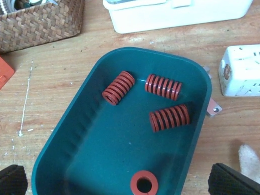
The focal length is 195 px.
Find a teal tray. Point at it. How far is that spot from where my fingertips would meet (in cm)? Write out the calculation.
Where the fingertips would meet: pixel (117, 173), depth: about 9.6 cm
Teal tray: pixel (57, 153), depth: about 25.7 cm
Forward = object depth - fingertip depth = 25.7 - 9.6 = 16.1 cm
Right of the fingertips: about -7.8 cm
Down from the fingertips: about 2.9 cm
Total distance = sqrt(forward^2 + right^2 + down^2) = sqrt(16.1^2 + (-7.8)^2 + 2.9^2) = 18.1 cm
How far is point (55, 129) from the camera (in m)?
0.25
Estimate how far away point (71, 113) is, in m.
0.26
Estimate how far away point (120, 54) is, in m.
0.30
